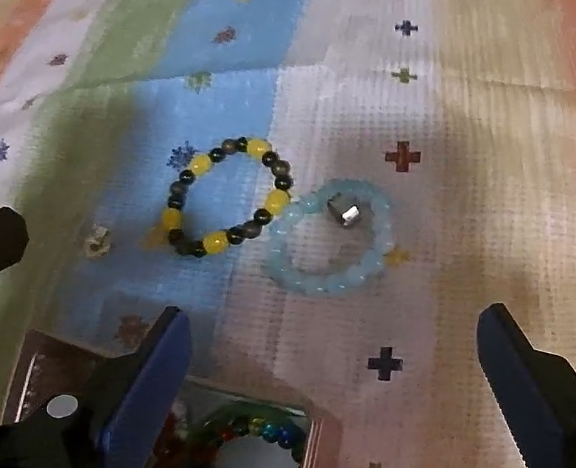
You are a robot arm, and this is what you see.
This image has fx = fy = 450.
How far away from the viewer does the point at column 573, row 197 sit (m)?
about 0.22 m
How much distance separates the camera from the point at column 314, row 31 (m)?
about 0.31 m
Checking: how far is the point at column 387, row 36 from my camera right now (m)?
about 0.29 m
Which one is deeper in the image, the point at column 262, row 53 or the point at column 475, row 150?
the point at column 262, row 53
Q: distance between the point at column 339, row 337 and the point at column 573, row 197 (m)?
about 0.15 m
How much more distant from the viewpoint is the point at column 195, row 76 than the point at column 339, row 337 (m)?
about 0.10 m
